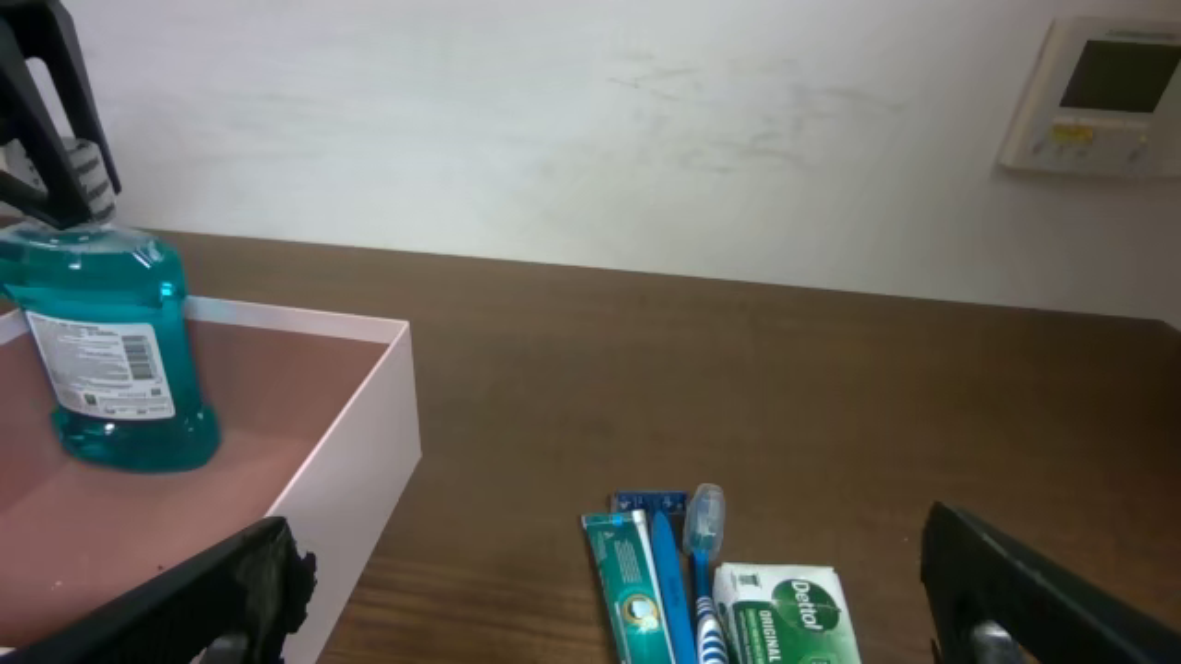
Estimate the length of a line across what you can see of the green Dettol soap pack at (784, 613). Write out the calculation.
Real size ~ 5.2 cm
Edge pixels: (720, 613), (847, 613)
Apparent size = 847 - 720 = 127 px
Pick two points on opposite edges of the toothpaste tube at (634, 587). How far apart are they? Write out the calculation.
Real size ~ 2.3 cm
Edge pixels: (604, 594), (655, 583)
Apparent size = sqrt((655 - 604)**2 + (594 - 583)**2) = 52 px
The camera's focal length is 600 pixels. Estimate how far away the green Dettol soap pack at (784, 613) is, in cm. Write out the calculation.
Depth = focal length * real size / apparent size = 600 * 5.2 / 127 = 24.6 cm
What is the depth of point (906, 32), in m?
0.515
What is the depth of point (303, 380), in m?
0.338
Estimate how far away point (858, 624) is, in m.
0.280
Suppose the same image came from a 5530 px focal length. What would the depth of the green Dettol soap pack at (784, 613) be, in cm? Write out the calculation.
Depth = focal length * real size / apparent size = 5530 * 5.2 / 127 = 226.4 cm
